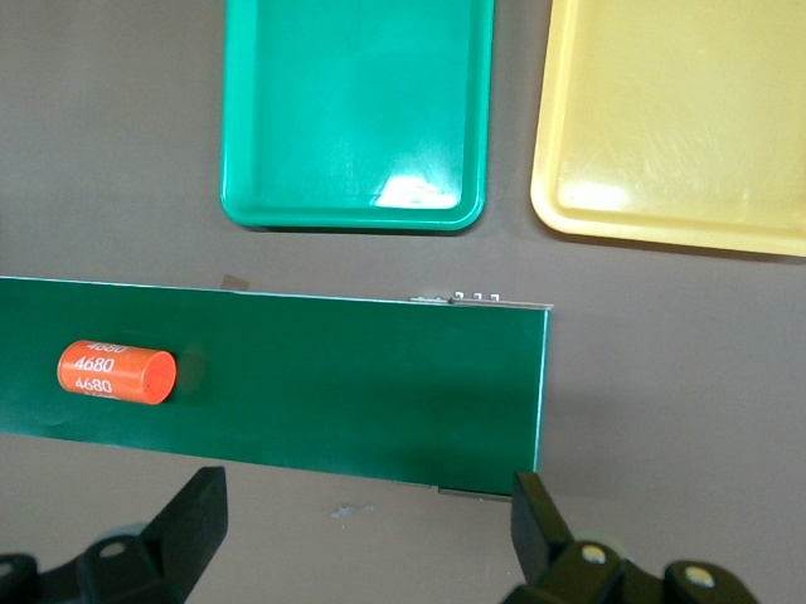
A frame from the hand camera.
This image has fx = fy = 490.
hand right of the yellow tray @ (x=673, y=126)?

nope

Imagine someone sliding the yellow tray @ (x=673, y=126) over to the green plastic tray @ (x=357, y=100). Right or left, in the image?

left

